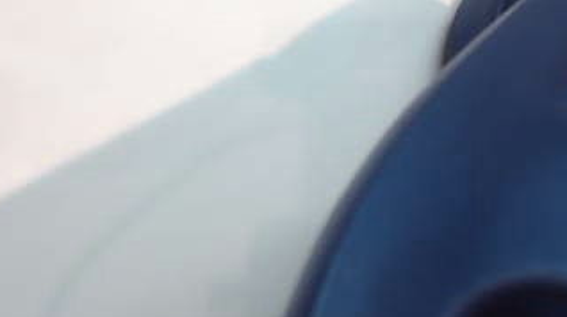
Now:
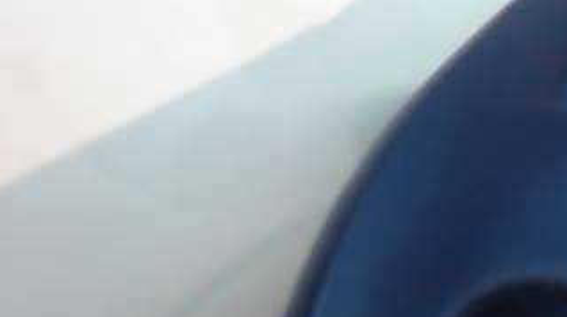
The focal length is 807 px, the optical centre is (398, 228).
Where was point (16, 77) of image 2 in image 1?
out of view
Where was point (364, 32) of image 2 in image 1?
out of view
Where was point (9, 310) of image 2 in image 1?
out of view
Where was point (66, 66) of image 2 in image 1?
out of view
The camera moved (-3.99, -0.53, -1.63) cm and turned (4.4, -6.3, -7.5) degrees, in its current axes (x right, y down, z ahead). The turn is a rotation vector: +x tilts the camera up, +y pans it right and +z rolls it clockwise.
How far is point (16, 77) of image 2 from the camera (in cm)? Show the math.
Match in image 1: out of view, so can't triangulate
Estimated depth ≈ 23.4 cm
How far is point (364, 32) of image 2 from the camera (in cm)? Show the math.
Match in image 1: out of view, so can't triangulate
Estimated depth ≈ 29.9 cm
